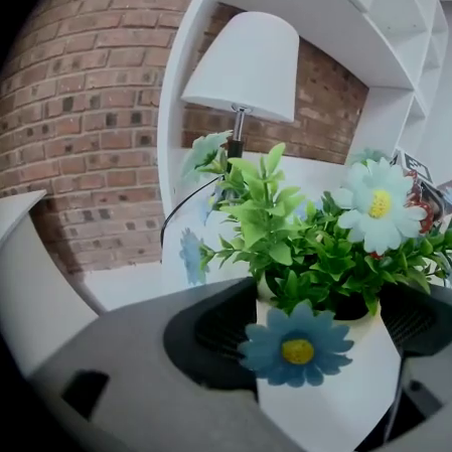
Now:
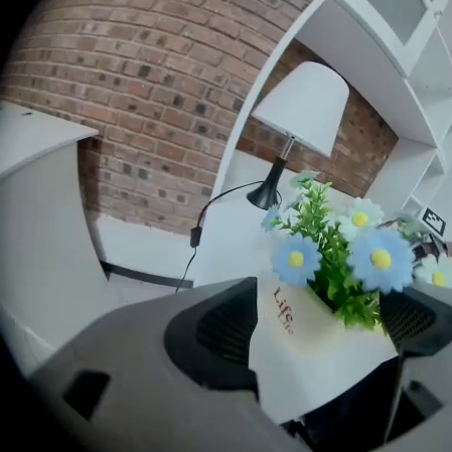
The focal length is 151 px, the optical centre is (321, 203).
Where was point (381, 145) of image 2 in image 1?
[351, 100]
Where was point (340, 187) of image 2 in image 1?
[318, 156]
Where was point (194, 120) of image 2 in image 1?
[133, 133]
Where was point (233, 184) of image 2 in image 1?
[189, 190]
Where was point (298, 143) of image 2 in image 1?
[254, 117]
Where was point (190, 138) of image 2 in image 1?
[136, 155]
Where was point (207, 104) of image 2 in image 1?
[142, 109]
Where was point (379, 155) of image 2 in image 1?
[351, 111]
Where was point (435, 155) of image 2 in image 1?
[413, 98]
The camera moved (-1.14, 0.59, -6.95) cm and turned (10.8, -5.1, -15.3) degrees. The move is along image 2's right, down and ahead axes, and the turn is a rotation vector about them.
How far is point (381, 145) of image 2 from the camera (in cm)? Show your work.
Same point in image 1: (351, 100)
Lens distortion: too large to triangulate
Depth ≈ 82.5 cm
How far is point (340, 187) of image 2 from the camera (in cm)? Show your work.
Same point in image 1: (318, 156)
Lens distortion: small
Corrected for the turn = (318, 156) rotated by (-10.8, 5.1, 15.3) degrees = (340, 188)
Disparity in y = 188 - 187 = 1 px, too small to triangulate
Depth ≈ 84.8 cm
